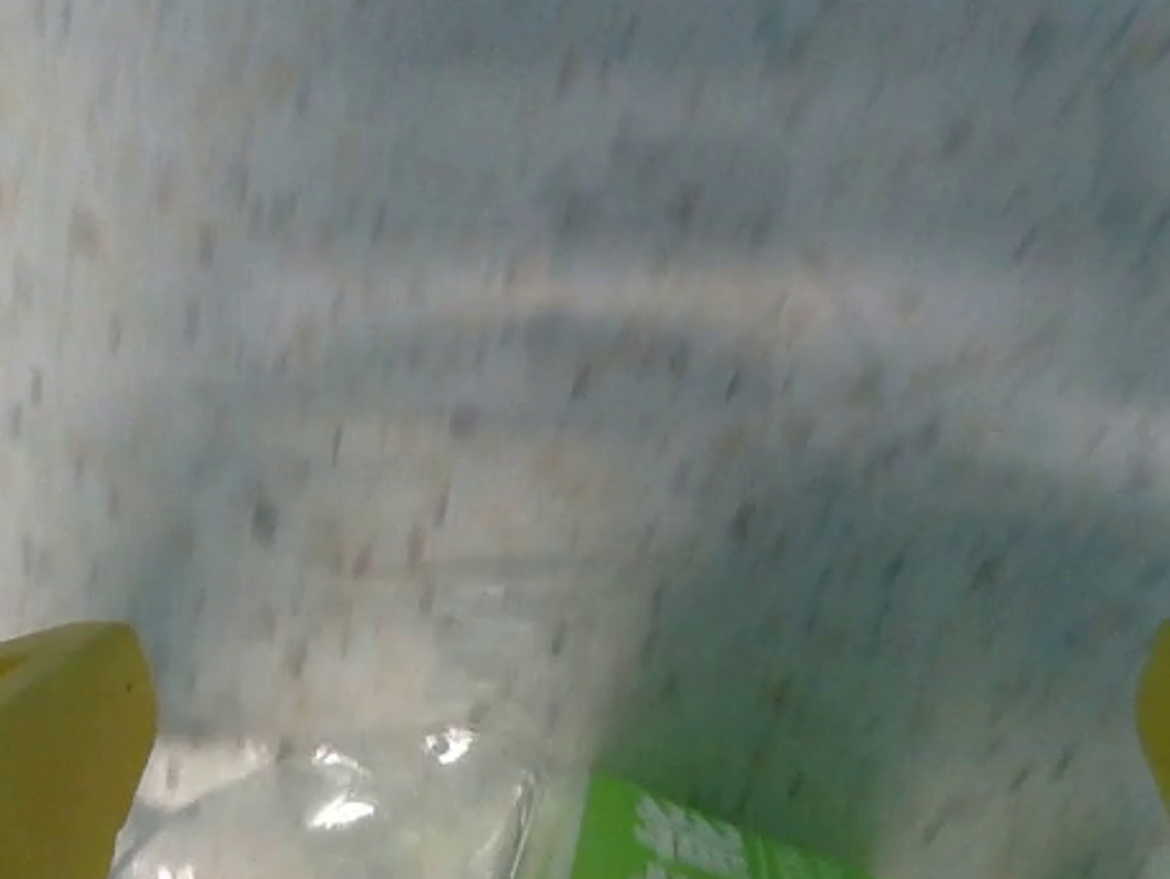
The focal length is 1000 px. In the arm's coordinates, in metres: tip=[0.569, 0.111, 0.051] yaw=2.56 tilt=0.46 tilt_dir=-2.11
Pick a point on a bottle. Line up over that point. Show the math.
Bottle: at (714, 859)
Where the gripper would land: (644, 578)
Error right in the picture ≈ 0.007 m
Error up in the picture ≈ -0.027 m
Picture right, in the arm's axes = (cos(yaw), sin(yaw)) = (cos(2.56), sin(2.56)) = (-0.836, 0.549)
Picture up, in the arm's axes = (-sin(yaw), cos(yaw)) = (-0.549, -0.836)
Move = error right · picture right + error up · picture up = 0.007 · (-0.836, 0.549) + (-0.027) · (-0.549, -0.836) = (0.009, 0.026) m
Goal = tip + move = (0.569, 0.111) + (0.009, 0.026) = (0.578, 0.137) m
Distance to move = √(0.009² + 0.026²) = 0.028 m
Lined up before moving (within 0.02 m)? 0.028 ≥ 0.02, so no
